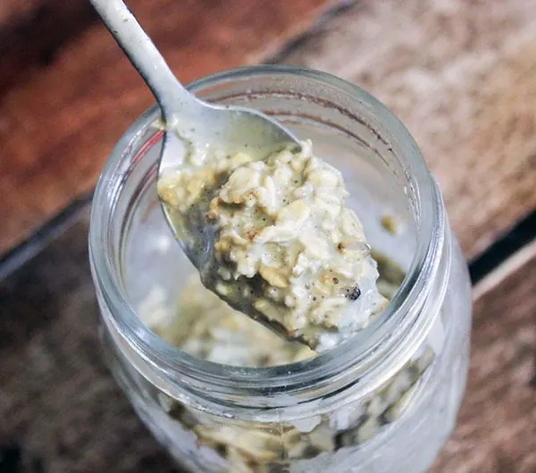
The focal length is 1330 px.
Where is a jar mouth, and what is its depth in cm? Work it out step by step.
Position in the image: (309, 368)
Edge pixels: (100, 293), (440, 244)
Apparent size = √((440 − 100)² + (293 − 244)²) = 344 px
True size ≈ 7.4 cm
Distance = focal length × true size ÷ apparent size = 1330 × 7.4 ÷ 344 = 28.6 cm
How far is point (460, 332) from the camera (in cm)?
32.6
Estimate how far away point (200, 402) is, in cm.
29.6
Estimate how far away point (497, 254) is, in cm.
37.7
